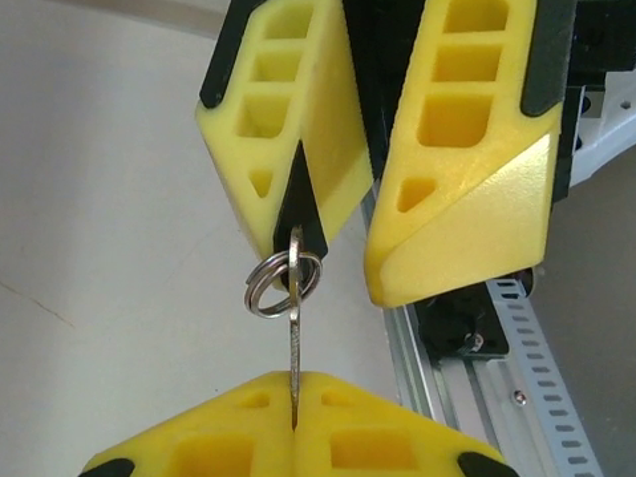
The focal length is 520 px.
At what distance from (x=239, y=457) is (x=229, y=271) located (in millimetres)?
301

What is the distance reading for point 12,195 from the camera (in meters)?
0.336

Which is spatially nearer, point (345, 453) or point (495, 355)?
point (345, 453)

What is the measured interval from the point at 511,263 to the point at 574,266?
480mm

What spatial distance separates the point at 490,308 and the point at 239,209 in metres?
0.378

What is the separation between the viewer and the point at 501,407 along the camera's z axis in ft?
1.288

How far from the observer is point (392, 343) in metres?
0.390

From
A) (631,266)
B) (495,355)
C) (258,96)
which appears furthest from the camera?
(631,266)

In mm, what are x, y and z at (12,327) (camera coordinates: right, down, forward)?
(-176, 51, 292)

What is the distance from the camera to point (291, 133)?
0.315 ft

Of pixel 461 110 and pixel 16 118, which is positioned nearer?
pixel 461 110

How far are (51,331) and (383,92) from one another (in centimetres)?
25.0

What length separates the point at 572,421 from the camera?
1.342ft

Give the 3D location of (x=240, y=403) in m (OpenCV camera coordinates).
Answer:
(-0.012, 0.025, 0.081)

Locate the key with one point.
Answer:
(295,348)

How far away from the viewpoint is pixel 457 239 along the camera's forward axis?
0.085 m

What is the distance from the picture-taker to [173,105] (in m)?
0.441

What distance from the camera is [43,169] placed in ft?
1.171
